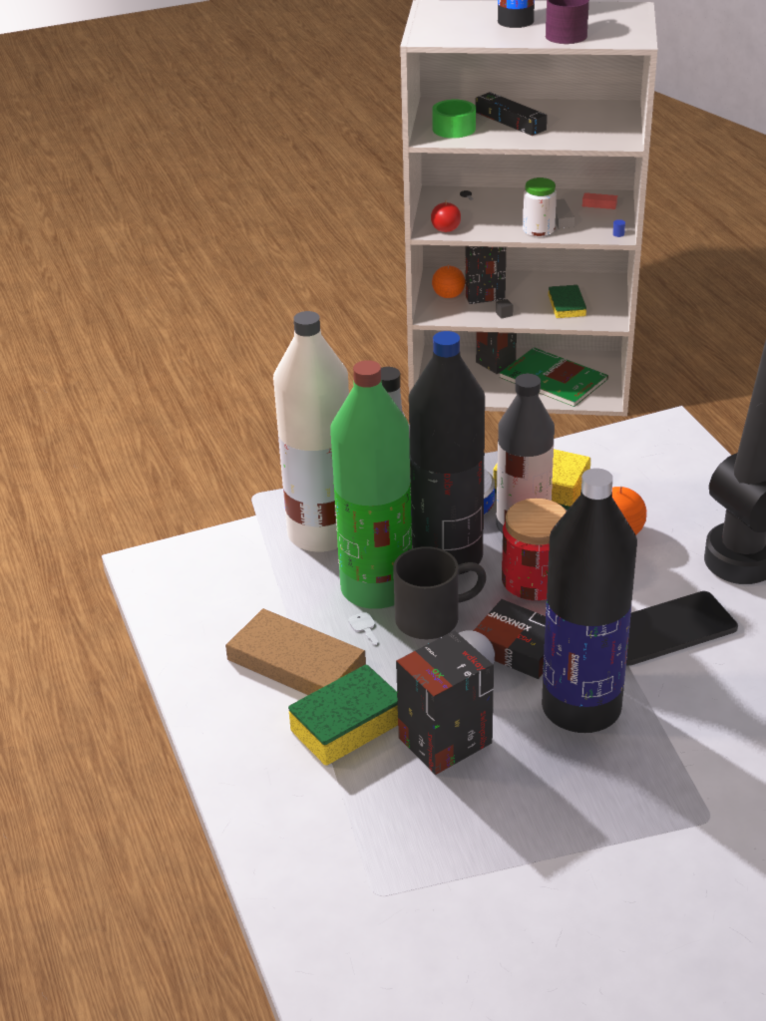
What is the distance between the camera and the mug at (x=430, y=602) in m? -> About 1.72 m
Depth of the point at (x=277, y=1014) from the viewer in m? -> About 1.37 m
Report the depth value at the box at (x=292, y=652). Measure in m. -> About 1.71 m
